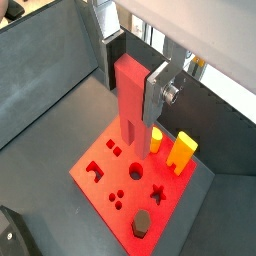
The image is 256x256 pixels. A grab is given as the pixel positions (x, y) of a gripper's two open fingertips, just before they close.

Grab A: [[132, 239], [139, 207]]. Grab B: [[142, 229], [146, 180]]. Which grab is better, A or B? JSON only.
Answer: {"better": "A", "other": "finger_hits_object"}

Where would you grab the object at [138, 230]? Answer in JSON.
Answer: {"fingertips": [[130, 213], [150, 236]]}

